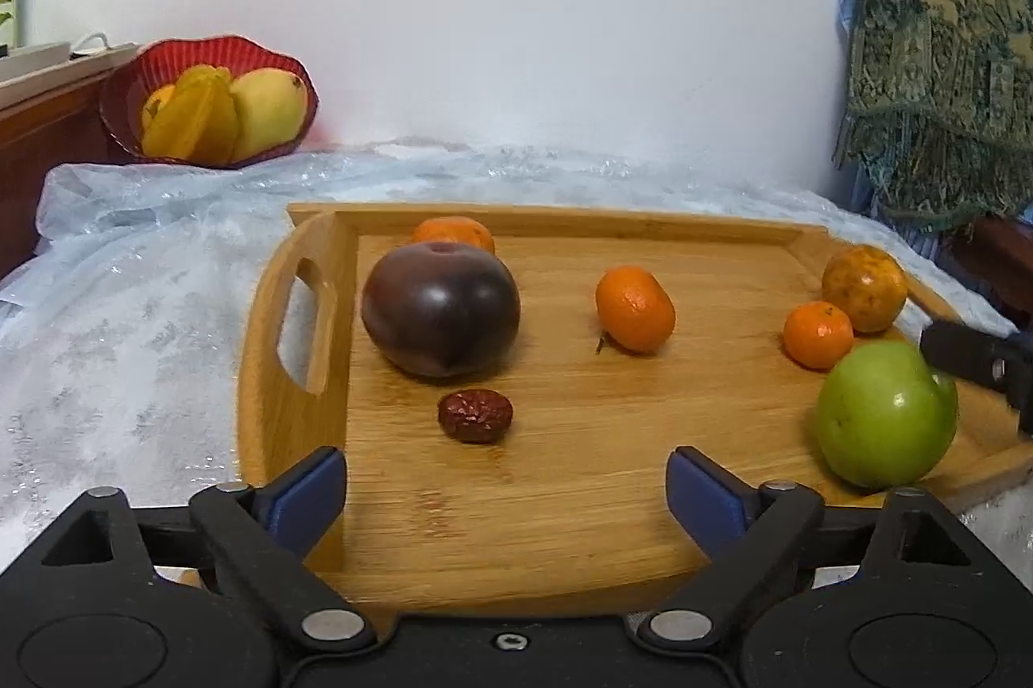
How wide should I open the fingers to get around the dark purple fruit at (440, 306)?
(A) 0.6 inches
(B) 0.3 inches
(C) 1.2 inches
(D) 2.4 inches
(D)
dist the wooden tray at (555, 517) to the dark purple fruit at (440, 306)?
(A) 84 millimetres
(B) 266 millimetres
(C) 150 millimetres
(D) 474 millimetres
(A)
